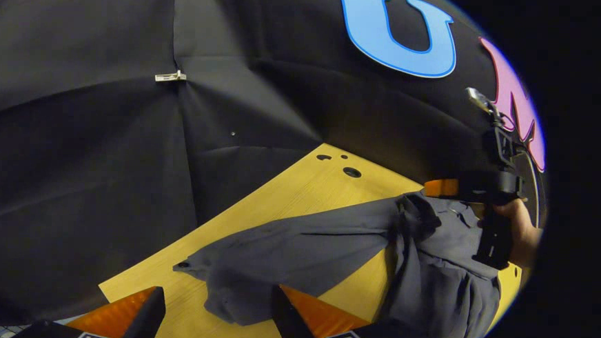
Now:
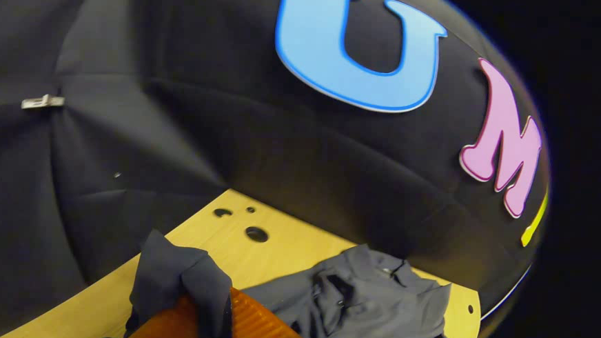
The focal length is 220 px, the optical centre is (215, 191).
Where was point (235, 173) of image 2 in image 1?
[328, 129]
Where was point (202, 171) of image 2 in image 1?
[302, 128]
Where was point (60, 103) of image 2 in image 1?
[185, 78]
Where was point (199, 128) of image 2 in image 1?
[299, 95]
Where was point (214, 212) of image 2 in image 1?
[317, 157]
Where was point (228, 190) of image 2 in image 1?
[323, 143]
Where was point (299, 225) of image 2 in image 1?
[381, 171]
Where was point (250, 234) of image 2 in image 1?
[347, 172]
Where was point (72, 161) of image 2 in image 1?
[197, 123]
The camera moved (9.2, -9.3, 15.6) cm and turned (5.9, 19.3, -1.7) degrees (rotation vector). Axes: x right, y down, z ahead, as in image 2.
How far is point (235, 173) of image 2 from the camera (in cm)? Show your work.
Match in image 1: (328, 129)
Lens distortion: too large to triangulate
Estimated depth ~ 56.5 cm
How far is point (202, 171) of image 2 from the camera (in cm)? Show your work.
Match in image 1: (302, 128)
Lens distortion: too large to triangulate
Estimated depth ~ 59.4 cm
